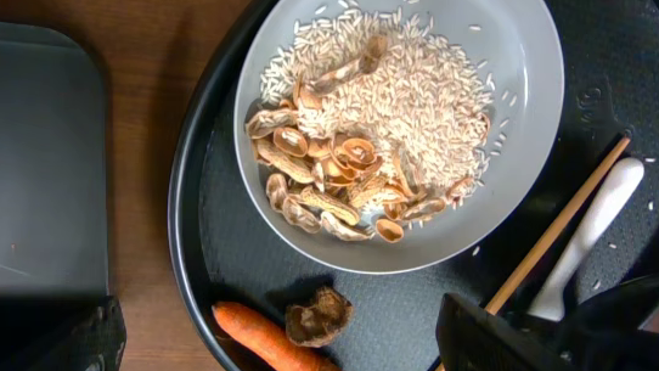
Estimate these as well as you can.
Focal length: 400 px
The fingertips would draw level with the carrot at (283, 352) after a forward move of 4.0 in.
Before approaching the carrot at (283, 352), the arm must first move 0.0 in to the right and 5.3 in down.
